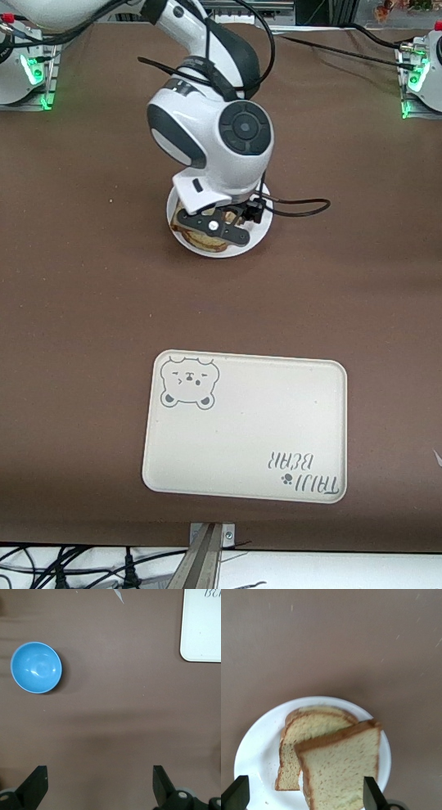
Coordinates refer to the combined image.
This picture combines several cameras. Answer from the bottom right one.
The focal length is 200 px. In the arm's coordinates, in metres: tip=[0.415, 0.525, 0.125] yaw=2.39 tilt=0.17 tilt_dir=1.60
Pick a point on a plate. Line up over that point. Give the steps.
Plate: at (257, 761)
Going straight down, the gripper lands at: (304, 748)
Offset right in the image ~ -0.066 m
Offset up in the image ~ -0.035 m
Image right, in the arm's axes = (cos(yaw), sin(yaw)) = (cos(2.39), sin(2.39)) = (-0.731, 0.683)
Image up, in the arm's axes = (-sin(yaw), cos(yaw)) = (-0.683, -0.731)
Move = offset right * image right + offset up * image up = -0.066 * (-0.731, 0.683) + (-0.035) * (-0.683, -0.731) = (0.072, -0.019) m
Target = tip + move = (0.415, 0.525) + (0.072, -0.019) = (0.487, 0.506) m
Length of the move = sqrt(0.072**2 + (-0.019)**2) = 0.074 m
Lined up already (within 0.02 m)? 0.074 >= 0.02, so no
